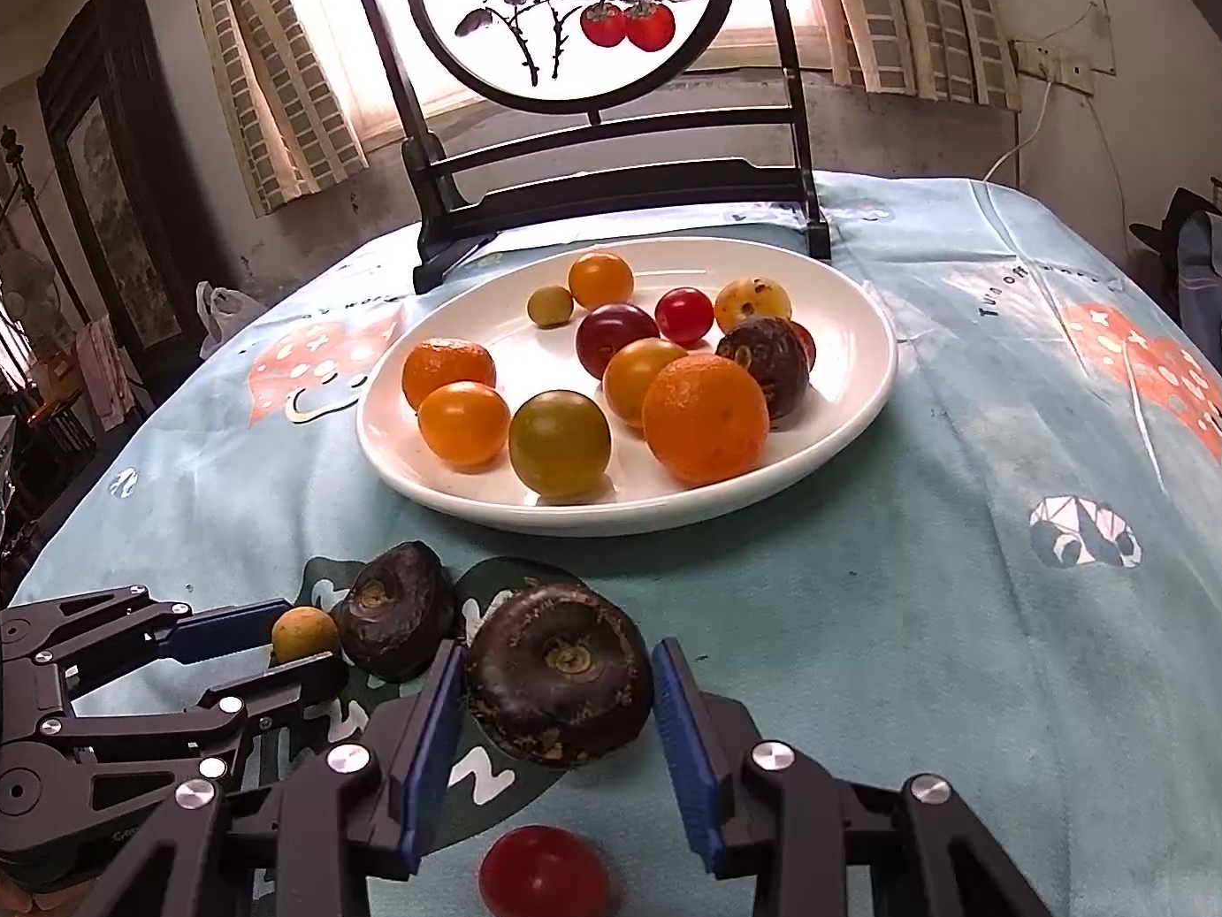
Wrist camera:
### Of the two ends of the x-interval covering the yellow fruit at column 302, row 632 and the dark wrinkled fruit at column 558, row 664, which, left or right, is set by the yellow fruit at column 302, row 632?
Left.

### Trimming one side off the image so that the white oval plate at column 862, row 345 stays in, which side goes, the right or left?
Left.

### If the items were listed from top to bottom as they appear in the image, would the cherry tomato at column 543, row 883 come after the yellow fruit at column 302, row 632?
Yes.

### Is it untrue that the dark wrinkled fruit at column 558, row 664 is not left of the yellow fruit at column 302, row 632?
No.

